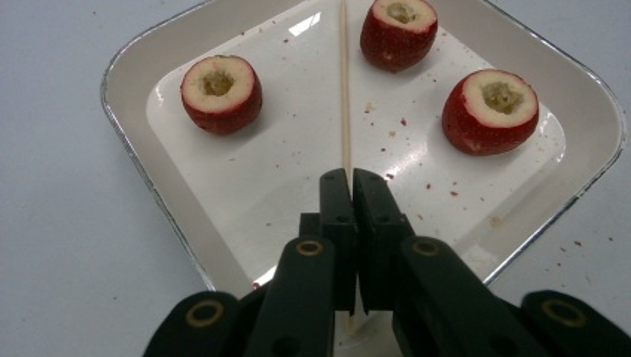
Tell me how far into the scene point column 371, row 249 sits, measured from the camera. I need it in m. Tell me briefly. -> 0.074 m.
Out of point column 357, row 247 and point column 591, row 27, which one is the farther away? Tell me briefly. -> Point column 591, row 27, it's more distant.
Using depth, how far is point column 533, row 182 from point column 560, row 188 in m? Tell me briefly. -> roughly 0.009 m
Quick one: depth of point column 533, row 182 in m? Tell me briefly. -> It's roughly 0.118 m from the lens.
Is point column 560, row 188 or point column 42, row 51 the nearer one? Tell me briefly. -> Looks like point column 560, row 188.
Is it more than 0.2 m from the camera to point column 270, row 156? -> no
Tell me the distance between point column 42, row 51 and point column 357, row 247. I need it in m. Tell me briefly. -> My estimate is 0.177 m.
